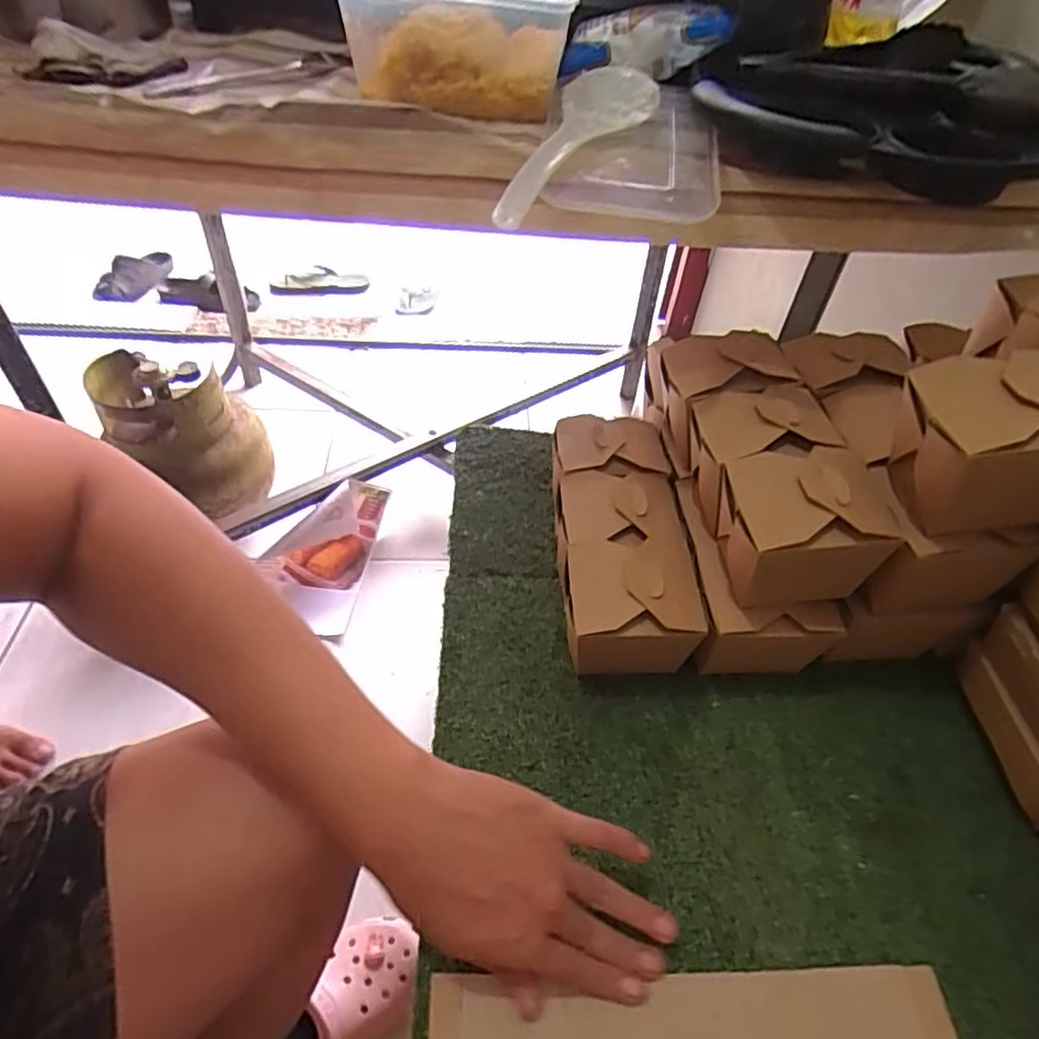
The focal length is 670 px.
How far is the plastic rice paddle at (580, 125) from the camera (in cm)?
44.3
